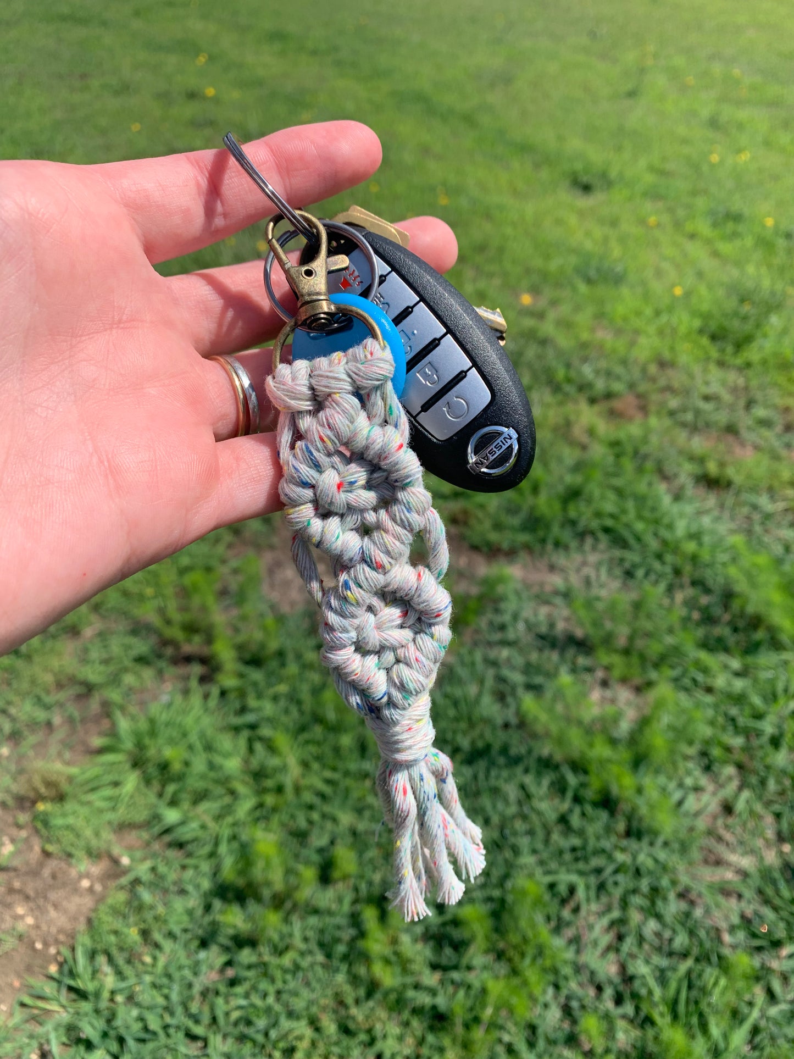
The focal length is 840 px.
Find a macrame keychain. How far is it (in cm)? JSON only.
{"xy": [388, 493], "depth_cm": 18.6}
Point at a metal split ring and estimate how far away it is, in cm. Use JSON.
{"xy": [332, 229], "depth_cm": 20.4}
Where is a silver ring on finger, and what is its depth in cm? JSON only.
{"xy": [242, 394], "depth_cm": 22.8}
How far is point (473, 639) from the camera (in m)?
0.303
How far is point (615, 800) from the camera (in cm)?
26.2
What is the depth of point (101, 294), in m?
0.209
